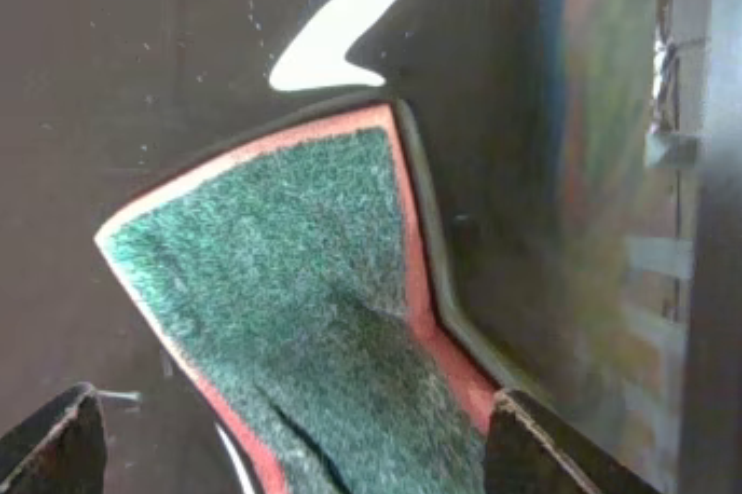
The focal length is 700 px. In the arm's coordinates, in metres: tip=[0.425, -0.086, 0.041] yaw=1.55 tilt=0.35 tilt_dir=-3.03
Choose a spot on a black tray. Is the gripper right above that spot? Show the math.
Black tray: at (104, 46)
Going straight down, the gripper lands at: (297, 370)
Offset right in the picture: about -0.039 m
Offset up in the picture: about 0.056 m
Picture right, in the arm's axes = (cos(yaw), sin(yaw)) = (cos(1.55), sin(1.55)) = (0.021, 1.000)
Picture up, in the arm's axes = (-sin(yaw), cos(yaw)) = (-1.000, 0.021)
Move = offset right * picture right + offset up * picture up = -0.039 * (0.021, 1.000) + 0.056 * (-1.000, 0.021) = (-0.057, -0.038) m
Target = tip + move = (0.425, -0.086) + (-0.057, -0.038) = (0.368, -0.124) m
Length of the move = sqrt((-0.057)^2 + (-0.038)^2) = 0.069 m
Lined up (within 0.02 m)? 0.069 >= 0.02, so no
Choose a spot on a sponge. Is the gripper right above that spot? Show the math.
Sponge: at (296, 255)
Going straight down, the gripper lands at: (297, 370)
Offset right in the picture: about 0.000 m
Offset up in the picture: about 0.019 m
Picture right, in the arm's axes = (cos(yaw), sin(yaw)) = (cos(1.55), sin(1.55)) = (0.021, 1.000)
Picture up, in the arm's axes = (-sin(yaw), cos(yaw)) = (-1.000, 0.021)
Move = offset right * picture right + offset up * picture up = 0.000 * (0.021, 1.000) + 0.019 * (-1.000, 0.021) = (-0.019, 0.000) m
Target = tip + move = (0.425, -0.086) + (-0.019, 0.000) = (0.406, -0.086) m
Length of the move = sqrt((-0.019)^2 + 0.000^2) = 0.019 m
Lined up (within 0.02 m)? 0.019 < 0.02, so yes
